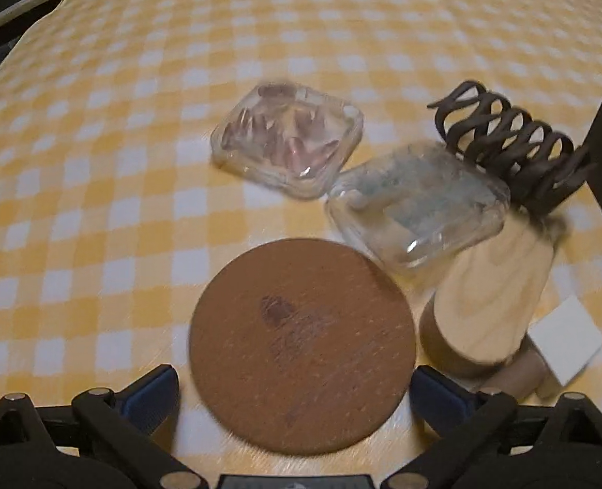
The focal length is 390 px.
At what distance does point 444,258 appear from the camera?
16.4cm

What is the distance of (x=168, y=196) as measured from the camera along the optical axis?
202mm

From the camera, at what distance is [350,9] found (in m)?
0.309

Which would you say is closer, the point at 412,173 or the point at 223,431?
the point at 223,431

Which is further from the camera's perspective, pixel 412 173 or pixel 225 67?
pixel 225 67

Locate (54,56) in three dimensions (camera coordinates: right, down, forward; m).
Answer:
(-0.242, -0.195, 0.293)

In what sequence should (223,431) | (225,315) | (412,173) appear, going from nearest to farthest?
1. (223,431)
2. (225,315)
3. (412,173)

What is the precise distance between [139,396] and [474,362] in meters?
0.121

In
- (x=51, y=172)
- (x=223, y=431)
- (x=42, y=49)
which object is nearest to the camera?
(x=223, y=431)

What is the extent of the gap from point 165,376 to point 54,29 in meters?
0.443

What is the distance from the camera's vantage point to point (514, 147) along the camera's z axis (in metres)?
0.170

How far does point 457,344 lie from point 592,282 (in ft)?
0.363

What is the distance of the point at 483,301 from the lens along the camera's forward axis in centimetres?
14.5

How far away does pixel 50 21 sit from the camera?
1.158 ft

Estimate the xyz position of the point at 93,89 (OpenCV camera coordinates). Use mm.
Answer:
(-162, -127, 256)

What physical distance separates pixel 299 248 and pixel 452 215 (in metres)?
0.073

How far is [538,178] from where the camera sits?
0.158m

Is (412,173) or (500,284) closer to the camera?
(500,284)

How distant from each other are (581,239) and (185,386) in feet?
0.748

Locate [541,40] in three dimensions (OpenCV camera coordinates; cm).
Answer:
(24.9, -21.9, 30.4)

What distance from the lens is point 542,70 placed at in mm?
276

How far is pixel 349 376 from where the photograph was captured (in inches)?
5.69

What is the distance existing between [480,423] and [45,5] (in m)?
0.748
